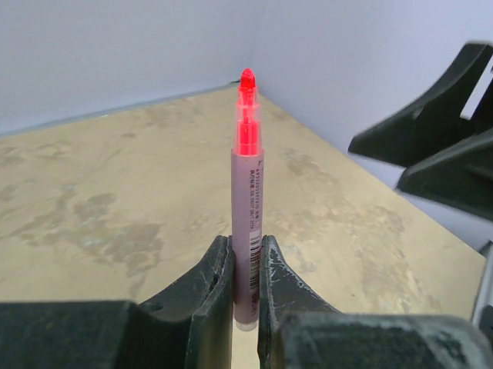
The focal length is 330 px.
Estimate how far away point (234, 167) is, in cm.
10.9
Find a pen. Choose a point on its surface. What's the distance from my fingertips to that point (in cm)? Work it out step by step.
Where the fingertips would meet: pixel (250, 241), depth ~ 14.8 cm
Pen: pixel (246, 157), depth ~ 10.7 cm
Forward = object depth - fingertip depth = 10.7 - 14.8 = -4.1 cm
Right of the fingertips ~ 0.1 cm
Down from the fingertips ~ -3.4 cm
Straight-line distance = sqrt(forward**2 + right**2 + down**2) = sqrt((-4.1)**2 + 0.1**2 + (-3.4)**2) = 5.3 cm
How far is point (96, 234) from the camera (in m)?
0.432
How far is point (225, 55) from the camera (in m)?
0.823
